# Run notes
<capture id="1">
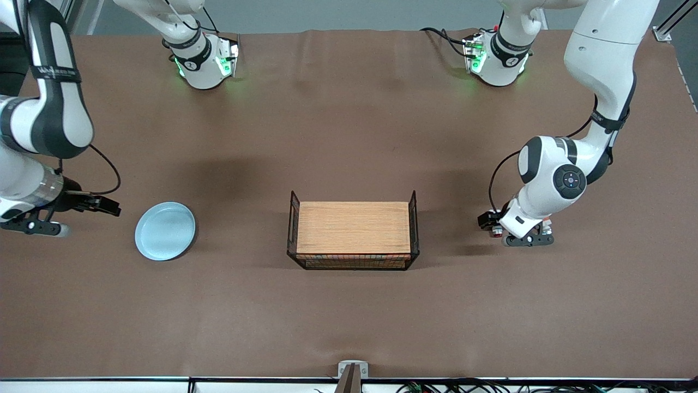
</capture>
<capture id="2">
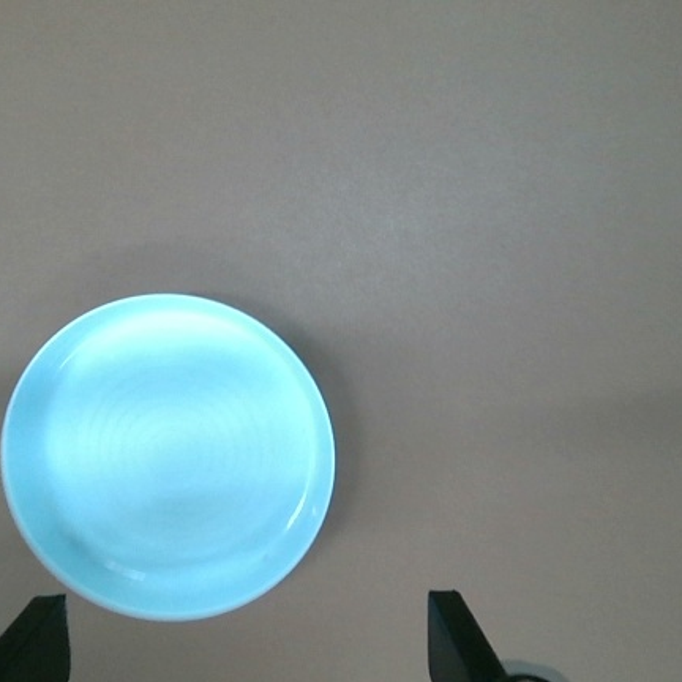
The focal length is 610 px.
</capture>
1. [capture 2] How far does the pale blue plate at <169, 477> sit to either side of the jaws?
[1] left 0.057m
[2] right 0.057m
[1] left 0.057m
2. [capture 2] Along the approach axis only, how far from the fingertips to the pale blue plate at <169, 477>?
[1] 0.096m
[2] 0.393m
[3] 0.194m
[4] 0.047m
[3] 0.194m
